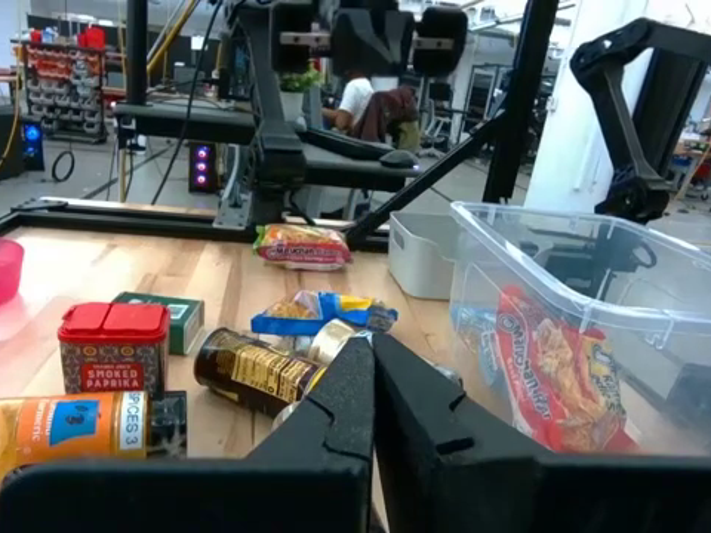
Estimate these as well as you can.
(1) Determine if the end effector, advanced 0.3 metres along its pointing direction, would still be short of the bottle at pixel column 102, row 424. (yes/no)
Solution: No.
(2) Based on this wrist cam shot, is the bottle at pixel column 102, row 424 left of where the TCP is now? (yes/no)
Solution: Yes.
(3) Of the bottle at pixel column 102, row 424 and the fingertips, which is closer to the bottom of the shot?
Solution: The bottle at pixel column 102, row 424.
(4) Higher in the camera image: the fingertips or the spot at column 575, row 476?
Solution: The fingertips.
